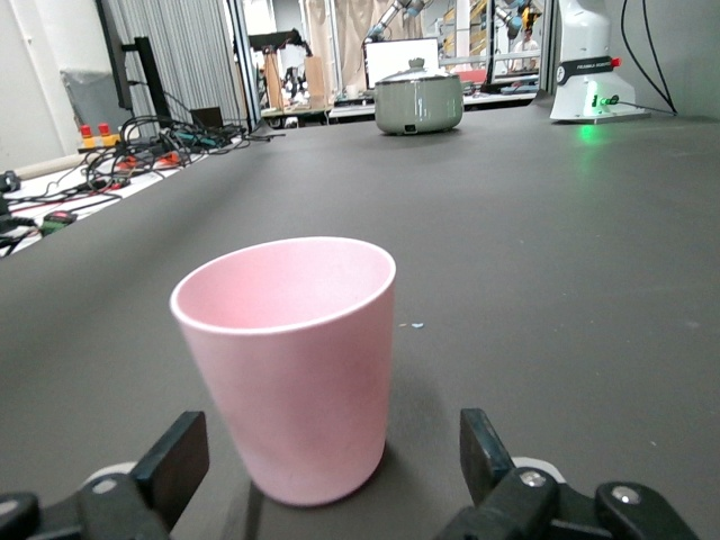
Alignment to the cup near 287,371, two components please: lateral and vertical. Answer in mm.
left by 11mm, up by 38mm
